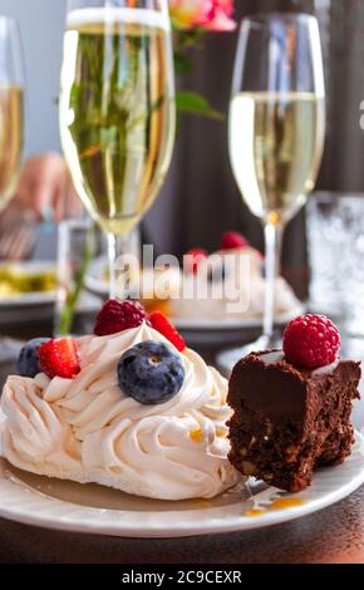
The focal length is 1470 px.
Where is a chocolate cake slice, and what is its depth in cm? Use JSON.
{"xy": [290, 417], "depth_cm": 46.0}
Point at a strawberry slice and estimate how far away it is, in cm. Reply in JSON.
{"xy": [59, 358], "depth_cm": 50.1}
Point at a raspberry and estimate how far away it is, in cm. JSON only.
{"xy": [311, 342], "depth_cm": 46.5}
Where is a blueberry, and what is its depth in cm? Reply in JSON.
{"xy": [151, 373], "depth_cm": 47.1}
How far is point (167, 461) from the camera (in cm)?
46.2
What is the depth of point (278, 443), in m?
0.46
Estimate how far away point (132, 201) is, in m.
0.64
